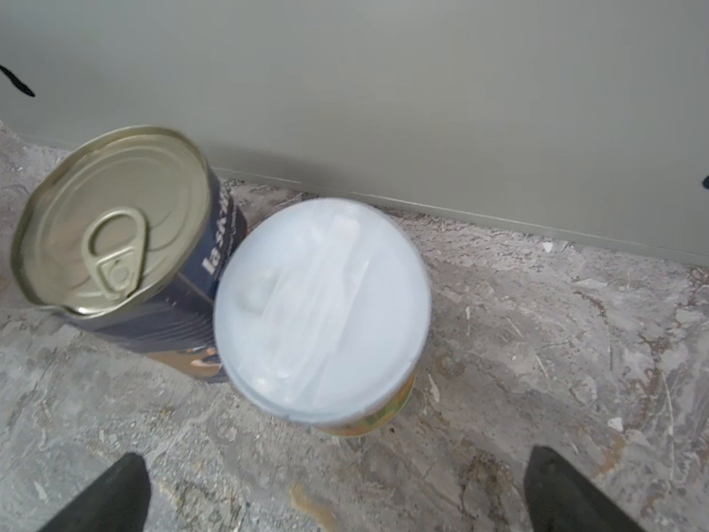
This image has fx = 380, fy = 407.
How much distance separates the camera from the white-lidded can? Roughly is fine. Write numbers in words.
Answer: five inches
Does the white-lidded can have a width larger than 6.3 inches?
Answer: no
